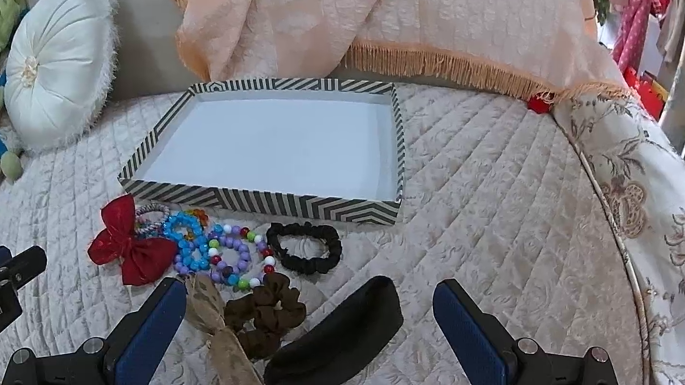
Is the black scrunchie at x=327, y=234 narrow enough for a 3 cm grip?
Answer:
No
The black scrunchie is the destination. Which way should the quilted seat cushion at x=502, y=211 be pushed: left or right?
Answer:
Left
The quilted seat cushion at x=502, y=211 stays where it is. Does the striped tray at x=279, y=204 need to be moved left or right to reach it?
Answer:
Right
